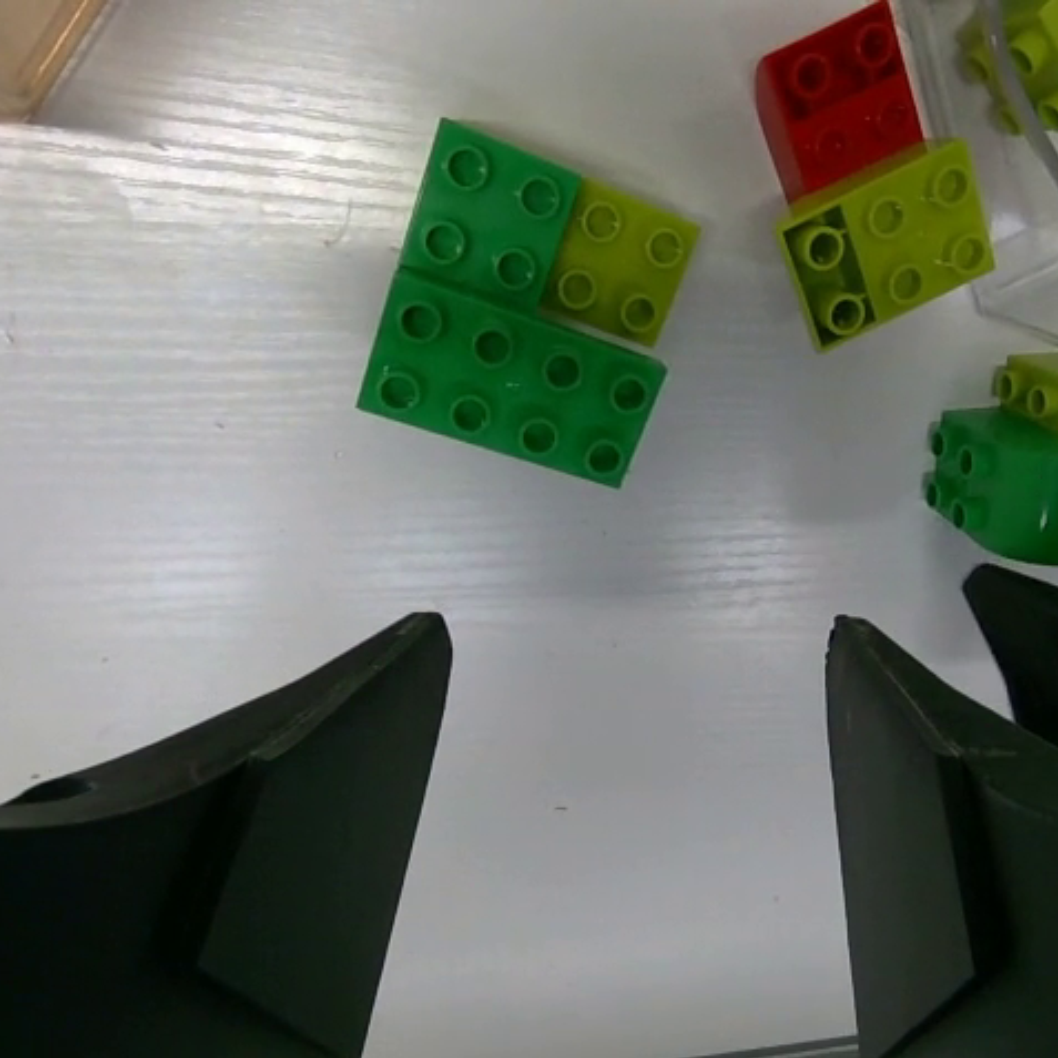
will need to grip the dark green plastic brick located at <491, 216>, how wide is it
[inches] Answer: approx. 1.2 in
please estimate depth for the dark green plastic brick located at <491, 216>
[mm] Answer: approx. 187 mm
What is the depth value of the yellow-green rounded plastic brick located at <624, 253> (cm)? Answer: approx. 20.6 cm
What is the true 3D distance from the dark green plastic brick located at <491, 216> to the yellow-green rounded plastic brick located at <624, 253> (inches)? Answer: approx. 1.3 in
